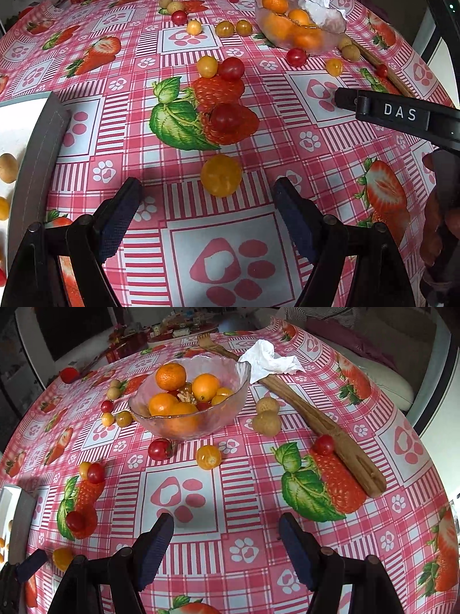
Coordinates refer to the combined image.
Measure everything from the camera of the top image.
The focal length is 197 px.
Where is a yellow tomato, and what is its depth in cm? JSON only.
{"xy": [221, 175], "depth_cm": 10.7}
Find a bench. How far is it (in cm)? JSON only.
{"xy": [269, 259], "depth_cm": 9.3}
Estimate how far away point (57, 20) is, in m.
0.35
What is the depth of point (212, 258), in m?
0.09
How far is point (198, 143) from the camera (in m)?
0.14
